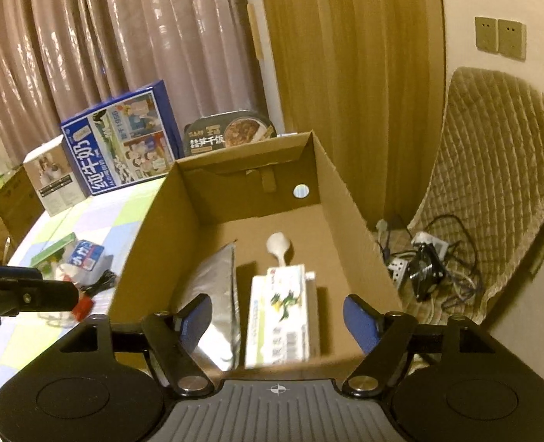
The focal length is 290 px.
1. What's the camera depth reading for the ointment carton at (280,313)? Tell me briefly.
Depth: 26.0 centimetres.
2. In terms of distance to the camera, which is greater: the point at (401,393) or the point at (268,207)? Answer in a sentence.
The point at (268,207) is further.
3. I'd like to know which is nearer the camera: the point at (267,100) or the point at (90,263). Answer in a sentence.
The point at (90,263) sits closer.
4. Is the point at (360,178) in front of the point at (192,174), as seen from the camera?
No
